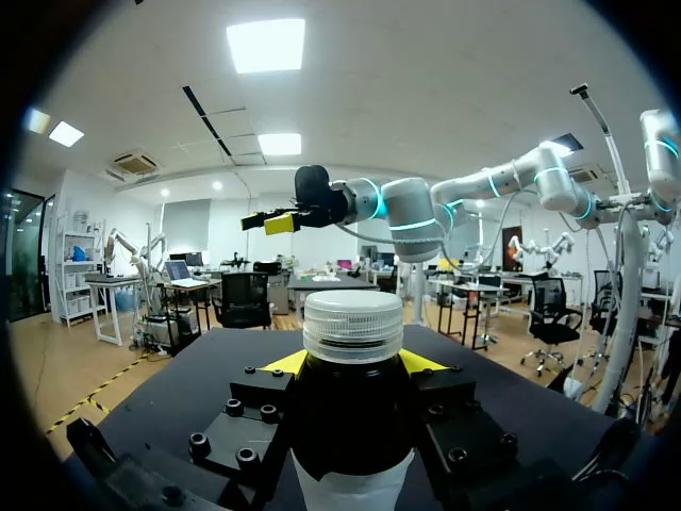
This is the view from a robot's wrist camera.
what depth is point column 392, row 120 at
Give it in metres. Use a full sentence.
Seen from the camera, point column 392, row 120 lies at a depth of 1.58 m.
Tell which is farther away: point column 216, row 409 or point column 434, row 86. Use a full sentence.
Given point column 216, row 409 and point column 434, row 86, the farther one from the lens is point column 434, row 86.
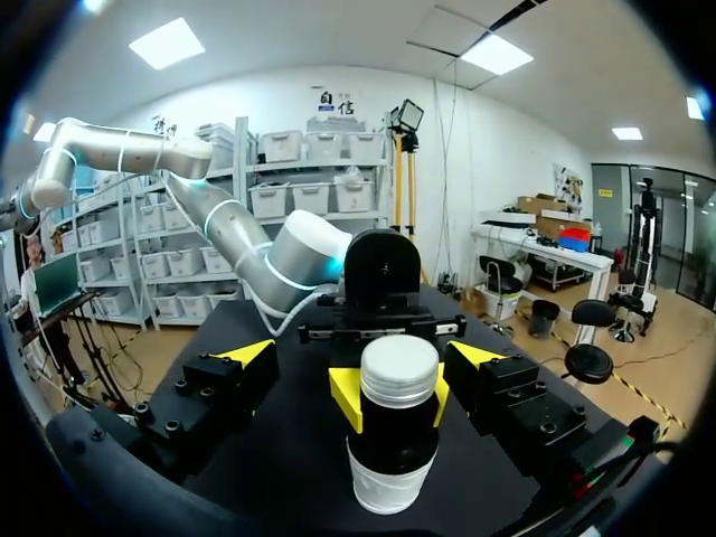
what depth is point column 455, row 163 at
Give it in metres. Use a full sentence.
Seen from the camera, point column 455, row 163 lies at a depth of 2.30 m.
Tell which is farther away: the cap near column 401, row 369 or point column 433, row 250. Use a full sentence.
Given the cap near column 401, row 369 and point column 433, row 250, the farther one from the lens is point column 433, row 250.
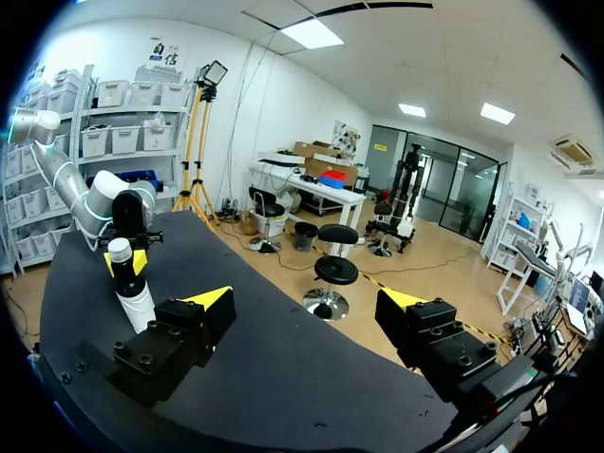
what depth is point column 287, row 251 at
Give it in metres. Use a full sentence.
Seen from the camera, point column 287, row 251 lies at a depth of 2.17 m.
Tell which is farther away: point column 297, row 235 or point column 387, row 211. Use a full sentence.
Given point column 297, row 235 and point column 387, row 211, the farther one from the lens is point column 387, row 211.
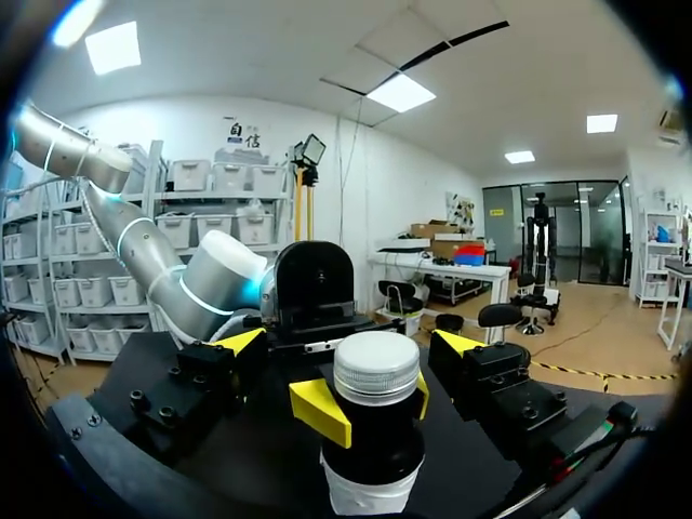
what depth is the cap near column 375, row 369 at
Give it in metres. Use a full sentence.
Seen from the camera, the cap near column 375, row 369 lies at a depth of 0.08 m.
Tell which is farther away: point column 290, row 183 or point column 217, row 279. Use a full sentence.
Given point column 290, row 183 and point column 217, row 279, the farther one from the lens is point column 290, row 183.
